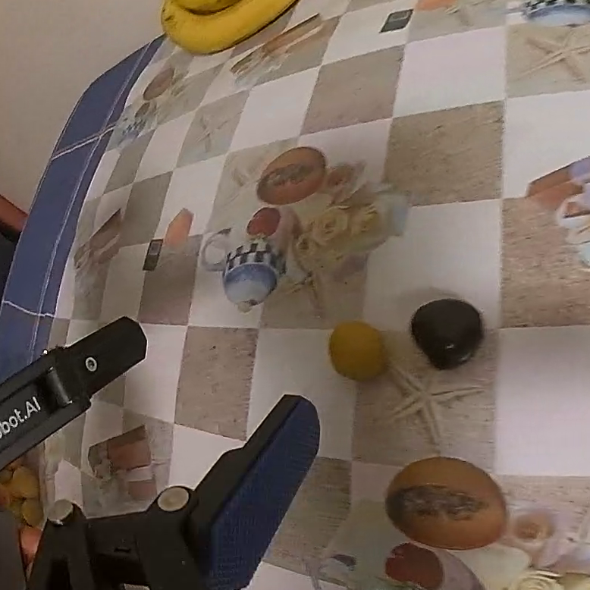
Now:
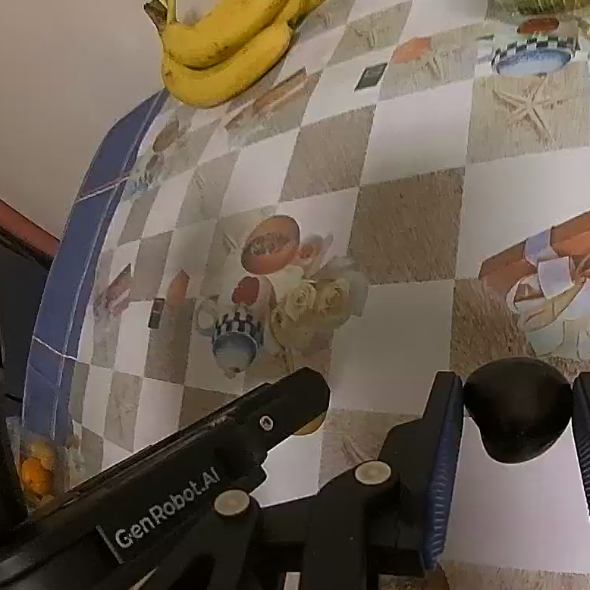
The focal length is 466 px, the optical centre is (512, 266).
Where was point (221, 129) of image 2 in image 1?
[225, 72]
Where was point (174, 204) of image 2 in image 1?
[173, 145]
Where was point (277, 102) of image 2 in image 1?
[290, 45]
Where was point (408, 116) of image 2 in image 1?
[440, 56]
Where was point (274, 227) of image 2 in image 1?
[296, 159]
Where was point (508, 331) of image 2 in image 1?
[559, 244]
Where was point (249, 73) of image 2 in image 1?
[259, 19]
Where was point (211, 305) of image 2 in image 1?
[222, 240]
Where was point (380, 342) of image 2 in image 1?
[423, 260]
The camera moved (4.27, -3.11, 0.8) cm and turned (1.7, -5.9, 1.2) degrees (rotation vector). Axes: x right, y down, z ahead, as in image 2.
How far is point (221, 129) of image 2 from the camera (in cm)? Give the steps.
Same point in image 1: (225, 72)
Lens distortion: too large to triangulate
Estimated depth: about 34.5 cm
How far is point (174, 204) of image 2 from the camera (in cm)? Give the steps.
Same point in image 1: (173, 145)
Lens distortion: too large to triangulate
Estimated depth: about 32.6 cm
